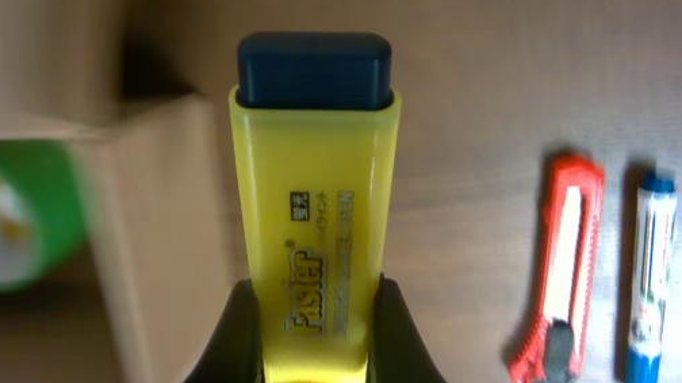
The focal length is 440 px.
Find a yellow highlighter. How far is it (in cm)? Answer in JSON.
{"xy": [314, 102], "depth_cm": 6.4}
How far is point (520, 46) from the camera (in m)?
0.22
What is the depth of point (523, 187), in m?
0.24
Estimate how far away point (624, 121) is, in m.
0.22
